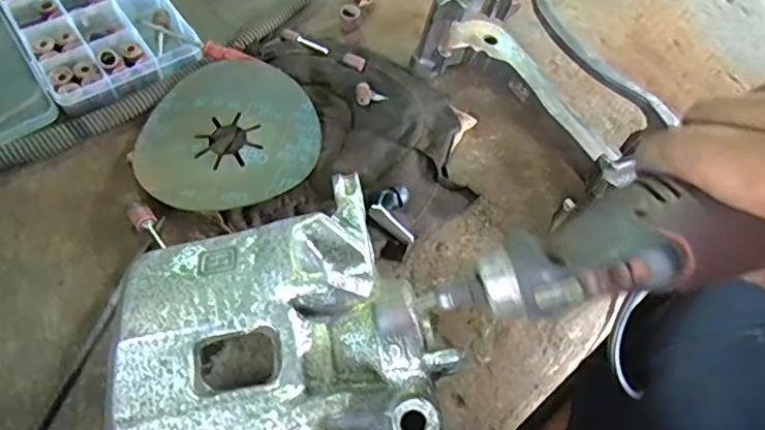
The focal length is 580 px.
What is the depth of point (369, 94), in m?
0.378
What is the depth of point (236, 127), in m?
0.344
